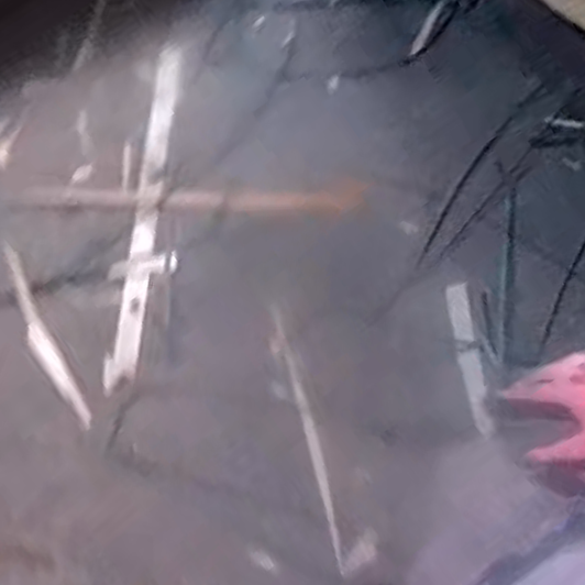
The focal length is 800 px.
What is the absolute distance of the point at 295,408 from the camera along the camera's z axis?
4.413 feet

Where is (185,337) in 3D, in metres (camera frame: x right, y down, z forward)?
(-0.178, 0.073, 1.361)

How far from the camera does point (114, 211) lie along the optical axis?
1.42m

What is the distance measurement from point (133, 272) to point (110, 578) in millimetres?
491

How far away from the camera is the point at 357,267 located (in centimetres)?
136.6

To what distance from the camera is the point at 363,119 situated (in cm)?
141.1

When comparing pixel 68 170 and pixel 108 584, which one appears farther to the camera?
pixel 68 170

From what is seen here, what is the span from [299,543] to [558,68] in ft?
3.05

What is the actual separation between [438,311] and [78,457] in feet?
2.07

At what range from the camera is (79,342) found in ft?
4.49

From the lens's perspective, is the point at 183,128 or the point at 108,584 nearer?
the point at 108,584

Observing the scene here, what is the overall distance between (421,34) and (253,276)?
21.65 inches

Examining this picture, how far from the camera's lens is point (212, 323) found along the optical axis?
4.481 ft

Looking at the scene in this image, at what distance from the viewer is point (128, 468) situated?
4.339 feet

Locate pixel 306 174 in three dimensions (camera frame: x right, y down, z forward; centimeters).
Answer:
(2.6, -21.5, 143.6)

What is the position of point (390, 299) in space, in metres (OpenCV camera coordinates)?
(0.169, 0.011, 1.353)

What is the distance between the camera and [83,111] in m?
1.45

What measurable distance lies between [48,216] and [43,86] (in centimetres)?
24.5

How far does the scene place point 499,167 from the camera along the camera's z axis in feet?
4.54

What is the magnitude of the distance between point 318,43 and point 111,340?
636 mm
